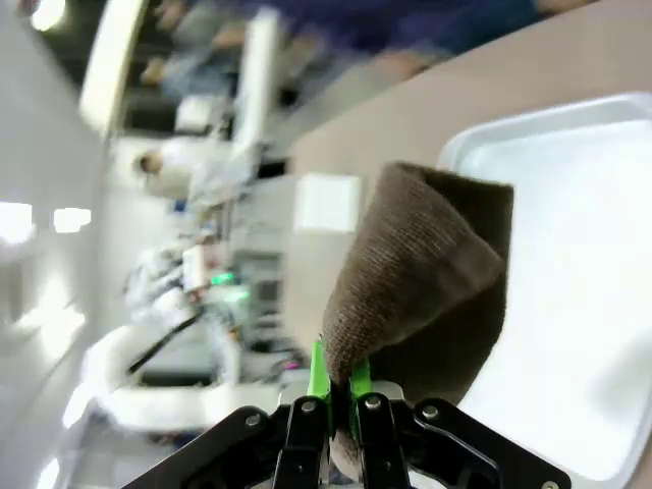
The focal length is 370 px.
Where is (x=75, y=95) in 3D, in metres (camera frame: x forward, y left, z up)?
(3.116, 2.694, 1.678)

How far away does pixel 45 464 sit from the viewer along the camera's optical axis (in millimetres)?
2184

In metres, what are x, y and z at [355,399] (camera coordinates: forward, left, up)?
(0.105, -0.009, -0.044)

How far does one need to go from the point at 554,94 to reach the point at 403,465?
1.276 ft

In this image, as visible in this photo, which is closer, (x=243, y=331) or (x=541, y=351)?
(x=541, y=351)

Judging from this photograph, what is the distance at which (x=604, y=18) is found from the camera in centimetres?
23.8

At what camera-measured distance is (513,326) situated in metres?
0.361

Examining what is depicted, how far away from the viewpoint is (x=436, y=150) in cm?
50.3

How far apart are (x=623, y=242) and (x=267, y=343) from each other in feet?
7.635

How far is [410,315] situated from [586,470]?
0.305m

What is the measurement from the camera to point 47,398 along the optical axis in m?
2.562

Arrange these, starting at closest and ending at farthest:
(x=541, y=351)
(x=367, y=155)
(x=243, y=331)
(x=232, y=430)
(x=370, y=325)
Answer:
1. (x=232, y=430)
2. (x=370, y=325)
3. (x=541, y=351)
4. (x=367, y=155)
5. (x=243, y=331)

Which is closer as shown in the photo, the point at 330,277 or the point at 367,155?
the point at 367,155

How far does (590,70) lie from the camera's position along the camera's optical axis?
26.8 centimetres

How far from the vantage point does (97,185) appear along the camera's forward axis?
4.581m

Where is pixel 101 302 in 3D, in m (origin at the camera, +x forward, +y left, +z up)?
(5.007, 3.477, -0.787)

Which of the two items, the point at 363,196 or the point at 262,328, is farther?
the point at 262,328

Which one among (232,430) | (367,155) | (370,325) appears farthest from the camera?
(367,155)

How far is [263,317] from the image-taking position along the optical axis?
245.1 centimetres

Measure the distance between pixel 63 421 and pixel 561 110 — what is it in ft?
14.329

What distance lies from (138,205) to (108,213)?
50.0cm

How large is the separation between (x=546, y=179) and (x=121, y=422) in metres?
1.006

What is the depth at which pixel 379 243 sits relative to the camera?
113 mm
